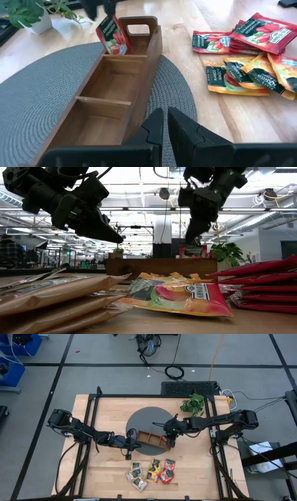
Getting the TCP in line with the red tea sachet near (112, 37) takes 7 centimetres to the left and 5 centimetres up.
From where the picture was taken, the red tea sachet near (112, 37) is about 23 centimetres away.
